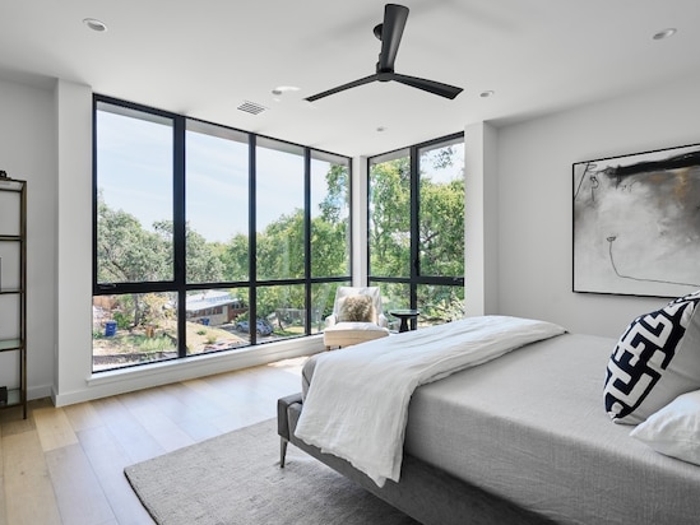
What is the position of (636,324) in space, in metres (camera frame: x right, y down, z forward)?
(1.01, 0.22, 1.42)

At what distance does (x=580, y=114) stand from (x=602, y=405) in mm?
3271

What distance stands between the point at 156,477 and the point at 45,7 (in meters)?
2.75

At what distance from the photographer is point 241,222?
14.9ft

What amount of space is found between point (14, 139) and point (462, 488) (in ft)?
13.5

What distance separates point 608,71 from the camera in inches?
121

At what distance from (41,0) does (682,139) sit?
15.1 feet

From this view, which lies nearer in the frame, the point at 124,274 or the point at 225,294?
the point at 124,274

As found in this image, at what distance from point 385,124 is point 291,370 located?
2850 mm

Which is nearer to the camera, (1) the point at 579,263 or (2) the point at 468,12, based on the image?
(2) the point at 468,12

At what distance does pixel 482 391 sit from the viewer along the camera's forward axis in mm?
1585

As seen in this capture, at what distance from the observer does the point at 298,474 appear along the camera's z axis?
2.16 meters

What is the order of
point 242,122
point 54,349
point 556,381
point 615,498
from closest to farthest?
point 615,498, point 556,381, point 54,349, point 242,122

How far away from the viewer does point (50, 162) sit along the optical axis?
3387 mm

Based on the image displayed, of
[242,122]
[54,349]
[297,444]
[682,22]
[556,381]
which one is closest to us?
[556,381]

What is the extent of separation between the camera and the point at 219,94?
3469 millimetres

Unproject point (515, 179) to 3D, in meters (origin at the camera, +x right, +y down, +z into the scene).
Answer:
(1.77, -0.90, 4.26)

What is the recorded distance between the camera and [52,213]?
11.1 feet

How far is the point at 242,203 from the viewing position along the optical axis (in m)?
4.52

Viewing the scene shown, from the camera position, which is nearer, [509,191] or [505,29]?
[505,29]

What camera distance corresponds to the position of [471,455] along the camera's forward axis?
141cm

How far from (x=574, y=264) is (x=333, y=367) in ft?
9.75

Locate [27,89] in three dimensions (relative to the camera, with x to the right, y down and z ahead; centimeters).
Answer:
(-276, -148, 327)
